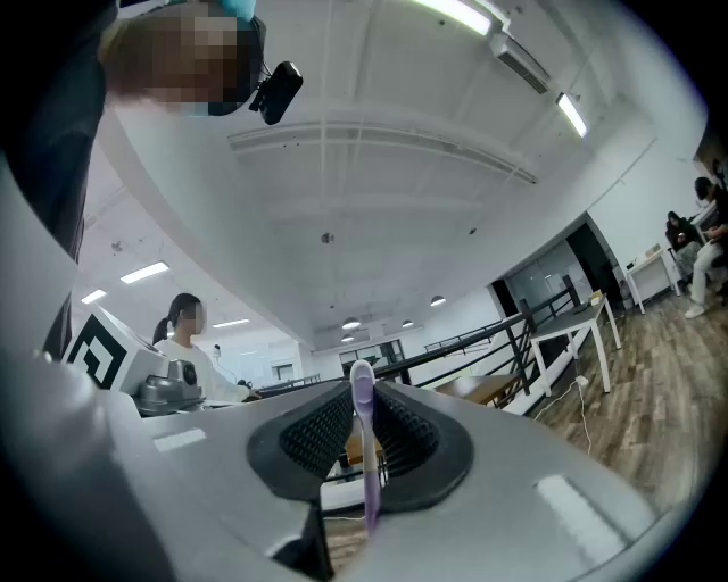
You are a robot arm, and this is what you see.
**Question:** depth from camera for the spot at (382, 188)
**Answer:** The spot at (382, 188) sits about 259.0 cm away.

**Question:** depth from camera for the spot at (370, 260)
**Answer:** The spot at (370, 260) sits about 439.1 cm away.

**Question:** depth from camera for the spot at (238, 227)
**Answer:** The spot at (238, 227) sits about 171.8 cm away.

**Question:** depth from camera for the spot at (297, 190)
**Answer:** The spot at (297, 190) sits about 223.4 cm away.

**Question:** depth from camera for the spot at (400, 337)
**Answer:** The spot at (400, 337) sits about 769.1 cm away.

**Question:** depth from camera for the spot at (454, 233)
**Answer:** The spot at (454, 233) sits about 415.0 cm away.

